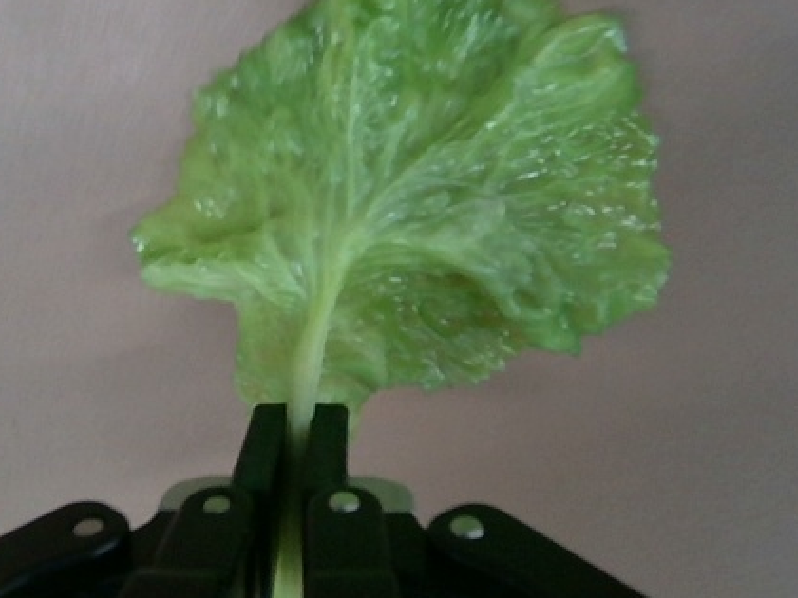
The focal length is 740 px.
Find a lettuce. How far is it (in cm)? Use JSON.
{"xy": [434, 190], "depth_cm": 16.5}
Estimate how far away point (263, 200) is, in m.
0.17
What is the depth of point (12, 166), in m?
0.21
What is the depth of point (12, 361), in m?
0.22
